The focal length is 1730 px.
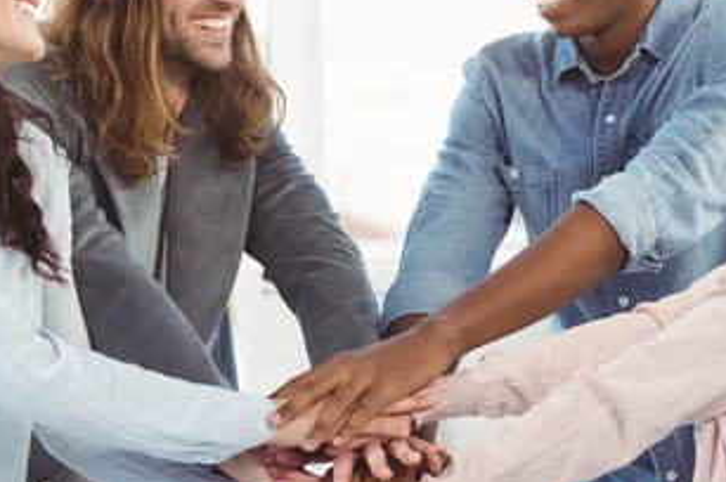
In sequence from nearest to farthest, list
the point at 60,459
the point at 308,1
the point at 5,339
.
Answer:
the point at 5,339 < the point at 60,459 < the point at 308,1

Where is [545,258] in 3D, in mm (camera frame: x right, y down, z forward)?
(209, 20, 1987)

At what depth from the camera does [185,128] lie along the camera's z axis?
7.11 feet

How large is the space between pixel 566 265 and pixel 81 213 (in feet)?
1.88

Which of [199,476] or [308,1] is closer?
[199,476]

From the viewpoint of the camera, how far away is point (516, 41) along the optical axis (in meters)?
2.33

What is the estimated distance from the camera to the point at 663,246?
6.58 feet

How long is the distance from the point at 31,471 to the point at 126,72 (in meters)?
0.50

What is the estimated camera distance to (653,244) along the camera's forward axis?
6.53 ft

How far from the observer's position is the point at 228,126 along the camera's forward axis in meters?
2.21

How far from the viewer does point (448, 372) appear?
2078 millimetres

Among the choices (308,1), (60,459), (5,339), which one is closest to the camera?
(5,339)

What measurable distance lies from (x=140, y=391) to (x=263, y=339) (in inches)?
96.5

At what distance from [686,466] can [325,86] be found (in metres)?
2.50

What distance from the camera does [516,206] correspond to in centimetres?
236

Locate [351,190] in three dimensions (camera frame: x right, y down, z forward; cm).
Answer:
(-3, -13, 446)

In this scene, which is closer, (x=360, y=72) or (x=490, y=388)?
(x=490, y=388)

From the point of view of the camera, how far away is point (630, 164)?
6.62 ft

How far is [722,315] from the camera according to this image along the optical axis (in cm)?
170

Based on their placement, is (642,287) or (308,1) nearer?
(642,287)

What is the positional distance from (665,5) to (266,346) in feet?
7.39

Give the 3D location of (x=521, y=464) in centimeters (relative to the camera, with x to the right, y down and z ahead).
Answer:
(16, 23, 179)

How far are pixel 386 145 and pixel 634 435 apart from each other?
2.76m
